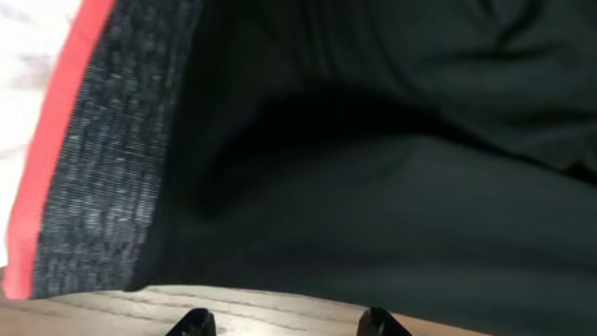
Give me the range from the camera to the spot at [151, 333]. Answer: roughly 252mm
Give me the range from the camera to the spot at [430, 335]. Answer: roughly 286mm
Give me the range from the camera to the spot at [96, 295]. Answer: roughly 242mm
Give me the range from the camera to the spot at [482, 122]. Answer: roughly 267mm
Give me the range from the camera to the spot at [543, 271]. Answer: roughly 286mm
Give me the range from the camera to the spot at [491, 108]. Answer: roughly 266mm
